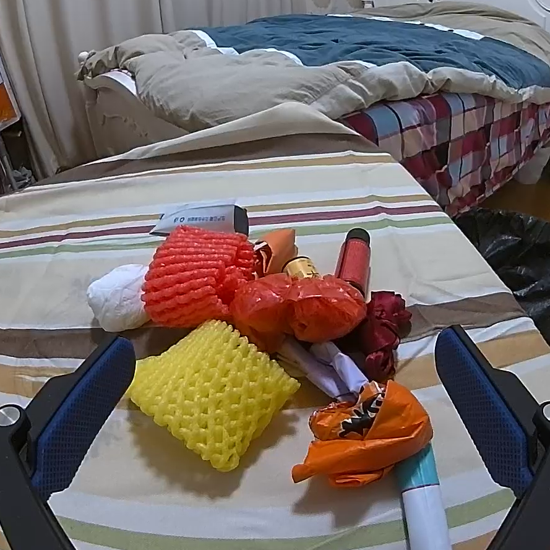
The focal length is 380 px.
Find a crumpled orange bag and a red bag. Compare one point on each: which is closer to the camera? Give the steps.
Crumpled orange bag: at (372, 438), depth ≈ 14.3 cm
Red bag: at (310, 309), depth ≈ 19.0 cm
Compare the depths: 14.3 < 19.0
Answer: crumpled orange bag
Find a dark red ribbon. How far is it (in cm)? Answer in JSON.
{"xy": [381, 327], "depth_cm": 20.6}
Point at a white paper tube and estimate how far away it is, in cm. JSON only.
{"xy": [427, 525], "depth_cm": 12.4}
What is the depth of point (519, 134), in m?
1.08
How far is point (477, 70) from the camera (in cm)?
75.6
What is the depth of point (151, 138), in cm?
84.7
